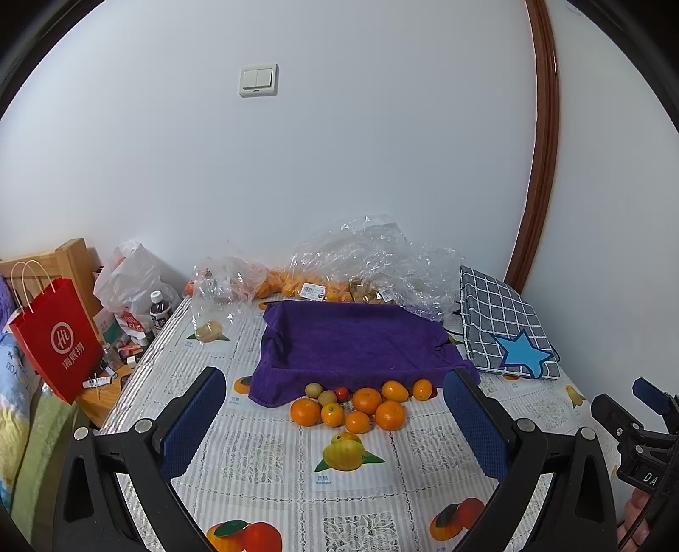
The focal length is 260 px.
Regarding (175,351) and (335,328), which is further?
(335,328)

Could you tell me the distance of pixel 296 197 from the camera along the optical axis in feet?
2.00

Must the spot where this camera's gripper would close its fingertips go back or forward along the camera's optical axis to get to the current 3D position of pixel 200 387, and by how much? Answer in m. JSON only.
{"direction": "back", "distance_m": 0.044}

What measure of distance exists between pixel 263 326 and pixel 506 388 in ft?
1.64

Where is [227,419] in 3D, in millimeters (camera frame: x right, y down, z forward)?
(-151, 175, 313)

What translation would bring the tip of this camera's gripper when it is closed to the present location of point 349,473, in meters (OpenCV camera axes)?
(0.018, 0.181, 0.131)

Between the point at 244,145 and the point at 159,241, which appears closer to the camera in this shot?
the point at 244,145

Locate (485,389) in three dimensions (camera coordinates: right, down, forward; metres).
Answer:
(0.270, 0.170, 0.391)

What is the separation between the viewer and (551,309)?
1.866 feet

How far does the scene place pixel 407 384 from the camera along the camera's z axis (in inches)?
15.32

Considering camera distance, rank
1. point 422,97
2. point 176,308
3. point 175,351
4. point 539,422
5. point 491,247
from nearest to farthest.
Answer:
point 539,422, point 175,351, point 422,97, point 176,308, point 491,247

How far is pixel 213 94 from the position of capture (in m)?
0.45

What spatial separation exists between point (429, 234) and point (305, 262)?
13.70 inches

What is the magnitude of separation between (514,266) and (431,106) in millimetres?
554

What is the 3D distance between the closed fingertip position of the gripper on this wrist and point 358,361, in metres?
0.33

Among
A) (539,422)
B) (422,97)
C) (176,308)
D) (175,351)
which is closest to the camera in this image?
(539,422)

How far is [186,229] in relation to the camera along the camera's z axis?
625 mm

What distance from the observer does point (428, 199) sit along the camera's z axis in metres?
0.62

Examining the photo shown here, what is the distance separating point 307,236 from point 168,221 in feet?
1.33

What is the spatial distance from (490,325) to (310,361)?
418mm

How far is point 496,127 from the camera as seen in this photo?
0.51m

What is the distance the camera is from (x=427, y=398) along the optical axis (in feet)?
1.23

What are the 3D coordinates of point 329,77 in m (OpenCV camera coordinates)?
(-0.015, -0.507, 0.454)

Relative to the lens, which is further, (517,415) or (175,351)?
(175,351)

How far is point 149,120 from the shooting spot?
44.7 centimetres

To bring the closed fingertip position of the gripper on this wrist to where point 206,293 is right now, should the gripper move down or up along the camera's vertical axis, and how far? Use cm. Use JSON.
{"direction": "up", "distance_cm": 3.7}

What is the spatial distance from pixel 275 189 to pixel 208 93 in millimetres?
328
